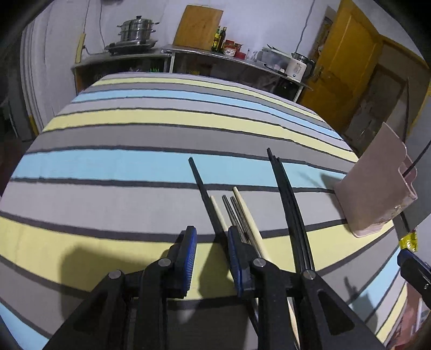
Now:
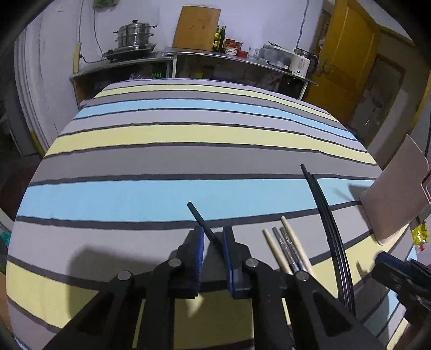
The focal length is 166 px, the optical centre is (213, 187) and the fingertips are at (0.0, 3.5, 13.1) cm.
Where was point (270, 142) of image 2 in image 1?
[239, 127]
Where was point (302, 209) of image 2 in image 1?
[260, 185]
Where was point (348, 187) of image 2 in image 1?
[320, 176]
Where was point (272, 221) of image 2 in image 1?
[224, 190]
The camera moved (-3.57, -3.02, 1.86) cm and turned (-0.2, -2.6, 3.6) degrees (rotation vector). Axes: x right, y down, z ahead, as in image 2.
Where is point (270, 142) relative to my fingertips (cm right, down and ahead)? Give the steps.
In image 1: (239, 127)
Lens distortion: too large to triangulate
Depth by eye: about 22.6 cm
Right of the camera: about 8.3 cm
Down from the camera: about -6.6 cm
From the fingertips = (right, down, depth) - fingertips = (8.3, -6.6, 22.6) - (0.0, 3.5, 13.1) = (8.3, -10.1, 9.5) cm
Between the fingers? no
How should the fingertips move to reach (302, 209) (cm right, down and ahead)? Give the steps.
In image 1: (260, 185)
Lens distortion: too large to triangulate
Depth by eye: about 15.9 cm
Right of the camera: about 9.6 cm
Down from the camera: about 2.3 cm
From the fingertips = (right, down, depth) - fingertips = (9.6, 2.3, 15.9) - (0.0, 3.5, 13.1) = (9.6, -1.2, 2.8) cm
Between the fingers? no
